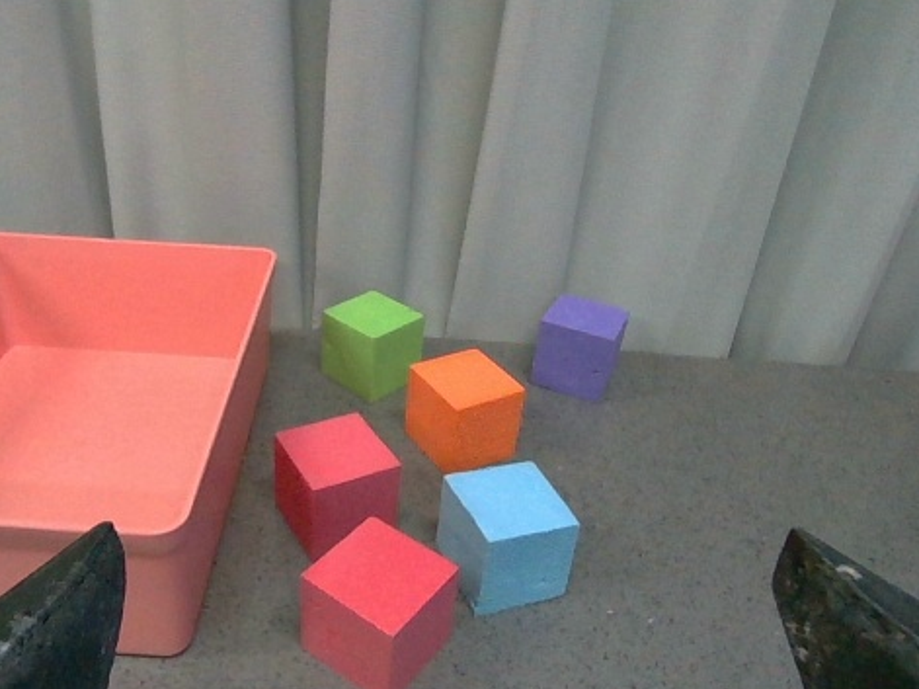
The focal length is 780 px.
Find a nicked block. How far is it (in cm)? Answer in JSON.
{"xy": [379, 594], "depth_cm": 38.3}
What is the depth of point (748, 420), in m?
0.643
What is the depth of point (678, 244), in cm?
66.5
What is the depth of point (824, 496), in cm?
56.1
